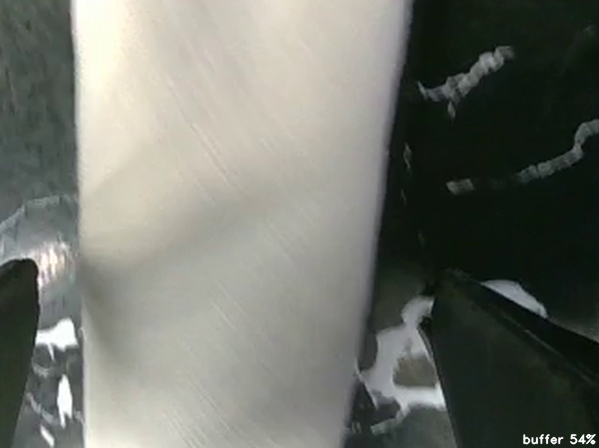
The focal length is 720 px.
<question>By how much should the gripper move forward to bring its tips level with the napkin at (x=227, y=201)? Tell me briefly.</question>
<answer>The napkin at (x=227, y=201) is 16 mm ahead.</answer>
